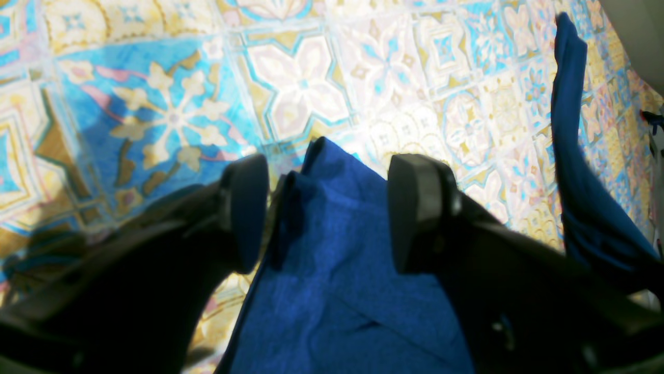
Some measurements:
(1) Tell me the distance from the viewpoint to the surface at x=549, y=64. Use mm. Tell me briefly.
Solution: Roughly 419 millimeters.
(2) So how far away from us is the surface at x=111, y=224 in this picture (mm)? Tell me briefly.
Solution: 146 millimeters from the camera.
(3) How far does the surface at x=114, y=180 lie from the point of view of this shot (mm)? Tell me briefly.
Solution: Estimated at 148 millimeters.
